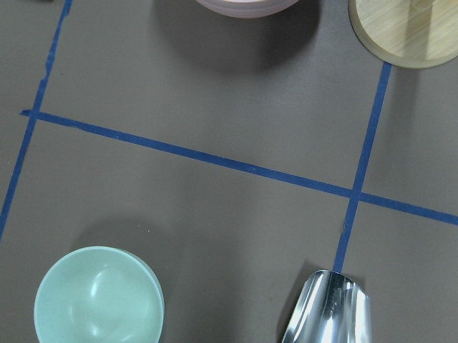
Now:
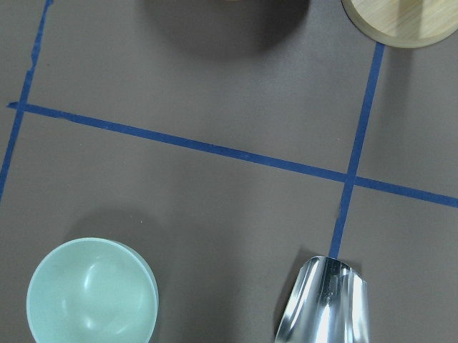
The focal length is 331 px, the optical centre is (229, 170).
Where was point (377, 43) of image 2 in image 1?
[384, 63]
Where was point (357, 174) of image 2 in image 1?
[362, 190]
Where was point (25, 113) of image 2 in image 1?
[37, 121]
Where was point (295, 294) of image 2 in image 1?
[299, 306]
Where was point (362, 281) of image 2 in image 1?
[365, 296]
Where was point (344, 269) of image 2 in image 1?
[348, 283]
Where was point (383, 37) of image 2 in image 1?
[391, 57]
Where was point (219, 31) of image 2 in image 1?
[230, 47]
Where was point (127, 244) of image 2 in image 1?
[134, 252]
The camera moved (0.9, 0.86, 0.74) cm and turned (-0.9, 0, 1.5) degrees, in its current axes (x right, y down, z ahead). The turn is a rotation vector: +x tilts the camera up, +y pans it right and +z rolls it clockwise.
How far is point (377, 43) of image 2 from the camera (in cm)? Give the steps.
Same point in image 1: (384, 63)
Lens distortion: small
With the camera's turn undone = (384, 63) rotated by (0.9, 0, -1.5) degrees = (382, 53)
Shift in y = 53 - 43 = 10 px
Pixels from centre = 53 - 170 = -117 px
Depth = (focal length * move down - pixels from centre * move ahead) / shift = (331 * 0.86 - (-117) * 0.74) / 10 = (284.66 - (-86.58)) / 10 = 371.24 / 10 = 37.1 cm
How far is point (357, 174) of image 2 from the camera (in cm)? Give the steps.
Same point in image 1: (362, 190)
Lens distortion: small
With the camera's turn undone = (362, 190) rotated by (0.9, 0, -1.5) degrees = (362, 181)
Shift in y = 181 - 174 = 7 px, too small to triangulate
Estimated depth: about 36.9 cm
